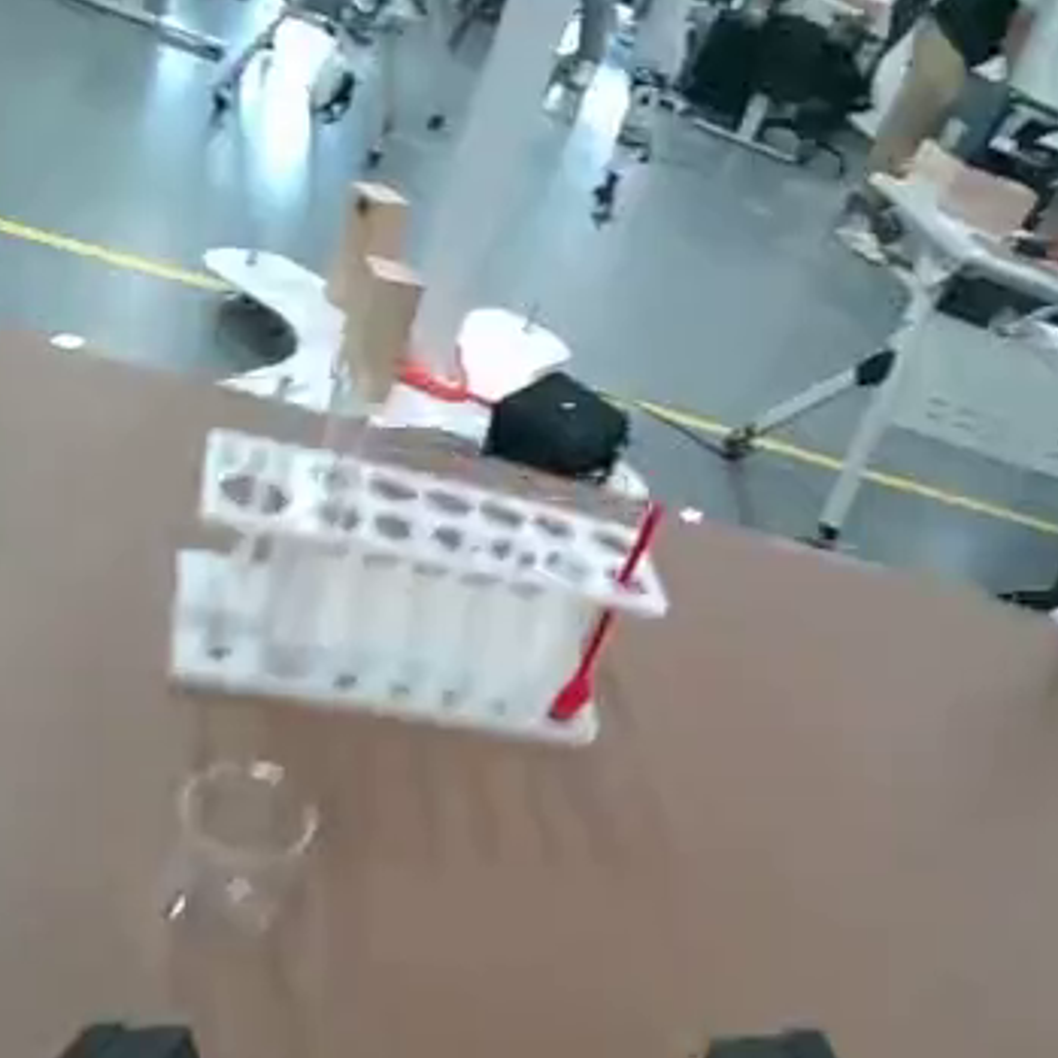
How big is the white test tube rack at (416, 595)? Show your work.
Actual size ≈ 21.5 cm
Edge pixels: (183, 553), (588, 634)
Apparent size = √((588 - 183)² + (634 - 553)²) = 413 px
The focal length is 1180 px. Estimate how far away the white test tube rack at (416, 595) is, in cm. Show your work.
Distance = focal length × actual size / apparent size = 1180 × 21.5 / 413 = 61.4 cm
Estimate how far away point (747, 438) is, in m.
2.945
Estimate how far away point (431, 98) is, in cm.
465.8
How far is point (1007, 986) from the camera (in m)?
0.600
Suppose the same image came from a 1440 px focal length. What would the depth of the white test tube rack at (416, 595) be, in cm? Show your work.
Distance = focal length × actual size / apparent size = 1440 × 21.5 / 413 = 75.0 cm
